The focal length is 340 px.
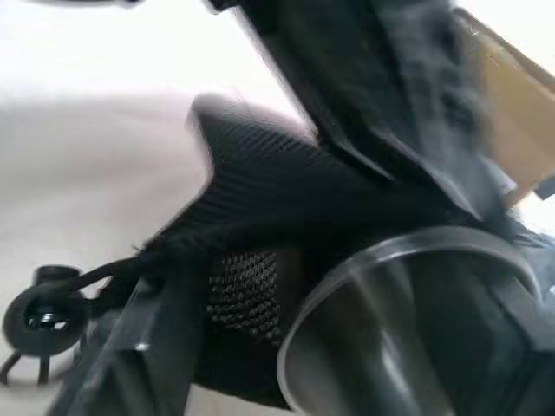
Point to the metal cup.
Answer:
(390,347)

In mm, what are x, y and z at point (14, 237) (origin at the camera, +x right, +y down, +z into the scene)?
(-118, 14, 154)

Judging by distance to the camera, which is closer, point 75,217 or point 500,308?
point 500,308

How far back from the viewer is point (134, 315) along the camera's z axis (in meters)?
0.058

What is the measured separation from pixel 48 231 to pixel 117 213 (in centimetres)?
3.3

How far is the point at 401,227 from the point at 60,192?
0.178 m

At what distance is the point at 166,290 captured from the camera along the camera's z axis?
6.4 centimetres

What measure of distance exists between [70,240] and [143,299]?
128 millimetres

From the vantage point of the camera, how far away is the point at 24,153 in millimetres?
182

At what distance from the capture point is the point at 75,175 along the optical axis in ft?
0.613

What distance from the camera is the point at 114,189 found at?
0.192 meters

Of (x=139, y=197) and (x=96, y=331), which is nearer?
(x=96, y=331)

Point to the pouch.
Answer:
(259, 183)

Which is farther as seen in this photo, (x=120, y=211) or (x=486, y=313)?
(x=120, y=211)

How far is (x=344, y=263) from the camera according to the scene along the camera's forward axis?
6.4cm

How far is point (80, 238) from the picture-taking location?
167 mm

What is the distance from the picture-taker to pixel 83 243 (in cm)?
16.7

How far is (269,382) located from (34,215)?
0.149 meters

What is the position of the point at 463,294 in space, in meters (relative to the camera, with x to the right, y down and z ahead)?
(0.034, 0.015, 0.061)
